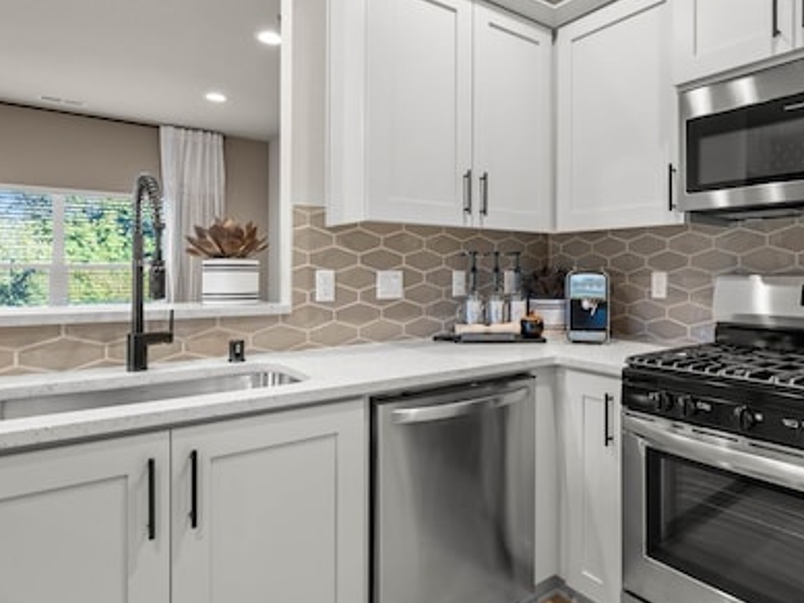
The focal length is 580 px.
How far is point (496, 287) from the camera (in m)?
2.547
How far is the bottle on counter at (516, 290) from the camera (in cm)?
272.1
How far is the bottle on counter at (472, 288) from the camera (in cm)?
262.1
